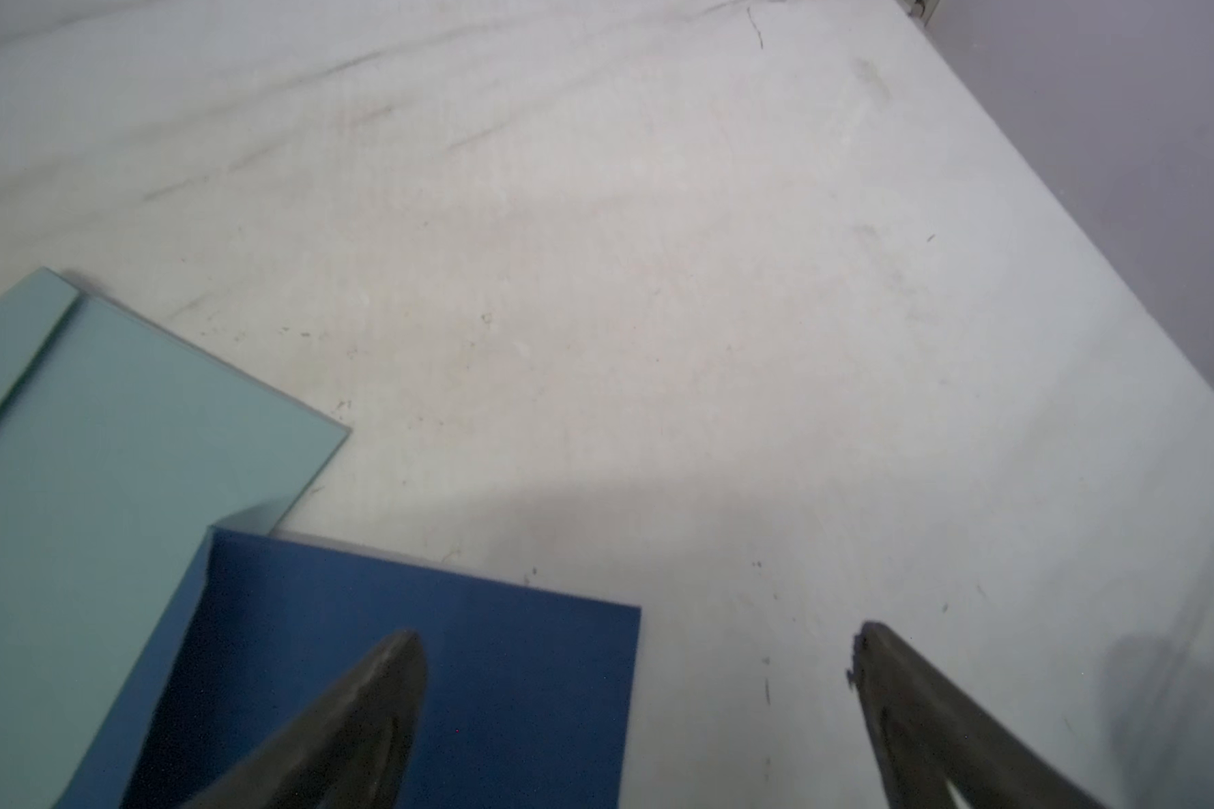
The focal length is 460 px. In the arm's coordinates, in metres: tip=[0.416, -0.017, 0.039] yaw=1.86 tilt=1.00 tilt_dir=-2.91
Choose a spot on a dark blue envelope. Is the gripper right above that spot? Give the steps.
Dark blue envelope: at (516, 664)
Where the gripper would land: (627, 656)
Offset right in the image ≈ -0.028 m
Offset up in the image ≈ -0.002 m
Image right, in the arm's axes = (cos(yaw), sin(yaw)) = (cos(1.86), sin(1.86)) = (-0.285, 0.958)
Image up, in the arm's axes = (-sin(yaw), cos(yaw)) = (-0.958, -0.285)
Move = offset right × image right + offset up × image up = -0.028 × (-0.285, 0.958) + (-0.002) × (-0.958, -0.285) = (0.010, -0.026) m
Goal = tip + move = (0.416, -0.017) + (0.010, -0.026) = (0.426, -0.043) m
Distance to move = √(0.010² + (-0.026)²) = 0.028 m
Lined up (within 0.02 m)? 0.028 ≥ 0.02, so no
